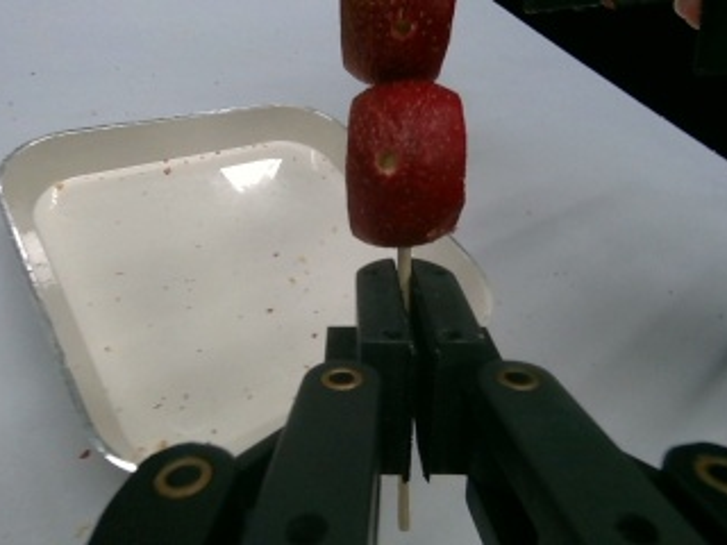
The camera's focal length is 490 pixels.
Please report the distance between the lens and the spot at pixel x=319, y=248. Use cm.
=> 20.9 centimeters
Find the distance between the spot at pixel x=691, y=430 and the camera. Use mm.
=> 205 millimeters
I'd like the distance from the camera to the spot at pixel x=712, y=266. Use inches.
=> 11.5 inches
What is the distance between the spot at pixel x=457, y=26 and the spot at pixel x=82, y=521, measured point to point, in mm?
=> 454 millimeters
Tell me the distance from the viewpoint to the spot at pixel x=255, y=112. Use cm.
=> 23.6 centimeters
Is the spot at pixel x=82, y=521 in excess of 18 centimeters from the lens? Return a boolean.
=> false
